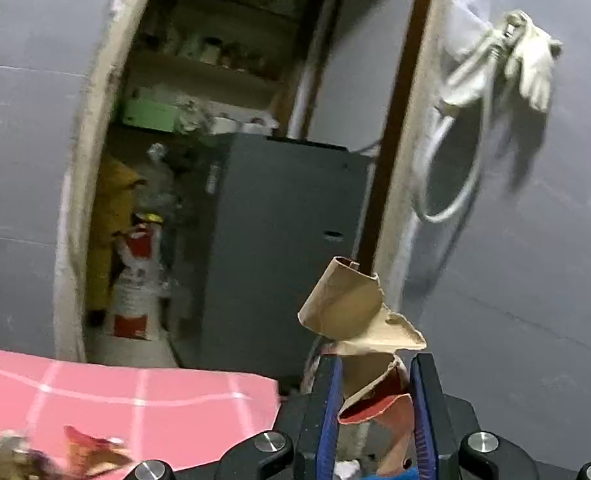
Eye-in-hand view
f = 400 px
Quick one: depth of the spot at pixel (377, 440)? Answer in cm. Roughly 100.8 centimeters.
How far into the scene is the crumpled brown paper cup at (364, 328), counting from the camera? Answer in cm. Roughly 13.0 centimeters.
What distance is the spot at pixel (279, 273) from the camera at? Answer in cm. Roughly 121.8 centimeters.
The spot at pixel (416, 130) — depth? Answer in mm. Roughly 886 millimeters.
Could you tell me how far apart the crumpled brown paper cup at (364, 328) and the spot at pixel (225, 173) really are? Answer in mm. Roughly 1001 millimeters.
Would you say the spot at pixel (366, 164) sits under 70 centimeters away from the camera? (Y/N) N.
